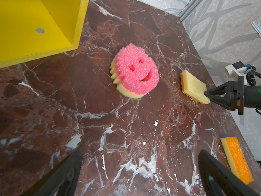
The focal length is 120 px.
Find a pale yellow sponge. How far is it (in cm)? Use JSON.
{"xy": [193, 85], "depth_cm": 37.2}
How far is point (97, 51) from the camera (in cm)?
24.9
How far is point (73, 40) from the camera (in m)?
0.203
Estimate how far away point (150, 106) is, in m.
0.270
